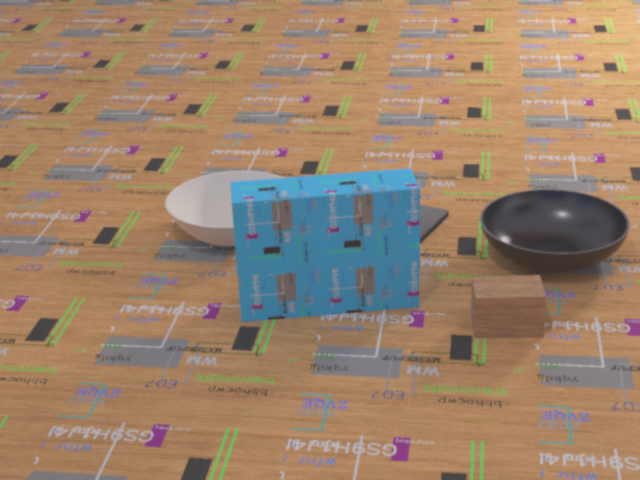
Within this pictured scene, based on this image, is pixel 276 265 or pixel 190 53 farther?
pixel 190 53

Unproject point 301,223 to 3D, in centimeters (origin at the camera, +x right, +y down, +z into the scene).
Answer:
(-2.2, -1.9, 131.2)

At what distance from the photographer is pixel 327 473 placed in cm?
110.3

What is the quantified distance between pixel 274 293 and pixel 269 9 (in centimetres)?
140.2

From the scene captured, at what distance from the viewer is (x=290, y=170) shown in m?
1.77

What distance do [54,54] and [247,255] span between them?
1.22 metres

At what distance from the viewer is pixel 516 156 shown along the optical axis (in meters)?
1.78

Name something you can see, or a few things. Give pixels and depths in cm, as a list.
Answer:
- block (508, 306): 129.0 cm

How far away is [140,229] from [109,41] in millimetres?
952

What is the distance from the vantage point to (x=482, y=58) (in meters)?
2.23

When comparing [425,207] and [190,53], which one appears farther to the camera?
[190,53]

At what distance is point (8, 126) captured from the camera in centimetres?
199.8

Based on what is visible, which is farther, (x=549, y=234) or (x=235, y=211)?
(x=549, y=234)

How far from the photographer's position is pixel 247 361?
1288mm

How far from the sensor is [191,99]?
208.5cm

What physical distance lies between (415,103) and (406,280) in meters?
0.72

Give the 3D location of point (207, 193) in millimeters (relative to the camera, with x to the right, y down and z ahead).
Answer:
(-164, -68, 1630)

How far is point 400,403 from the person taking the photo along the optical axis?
1203 millimetres
